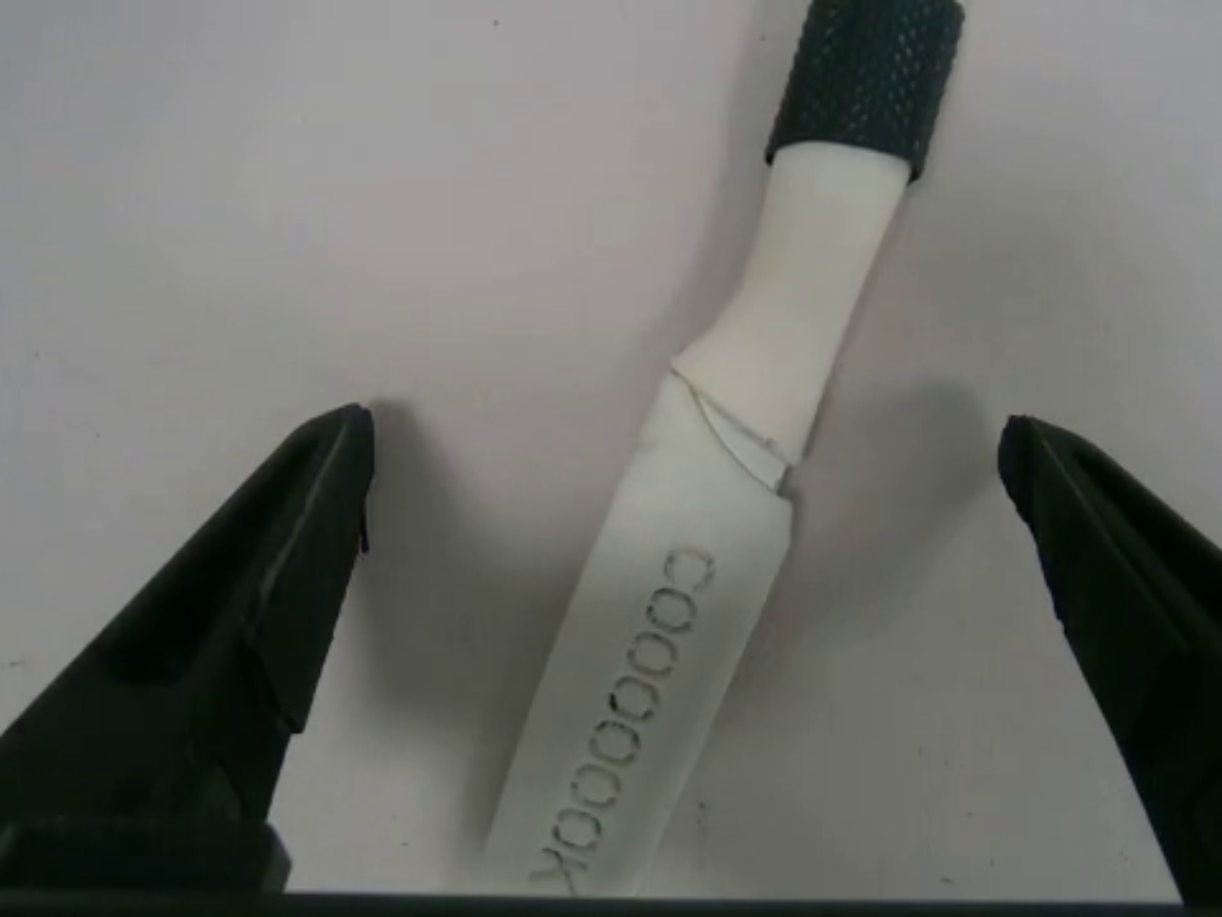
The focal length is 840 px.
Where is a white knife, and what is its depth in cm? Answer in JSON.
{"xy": [688, 556], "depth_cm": 13.6}
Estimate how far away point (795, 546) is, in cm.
15.1
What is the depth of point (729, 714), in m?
0.151
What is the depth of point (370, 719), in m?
0.147
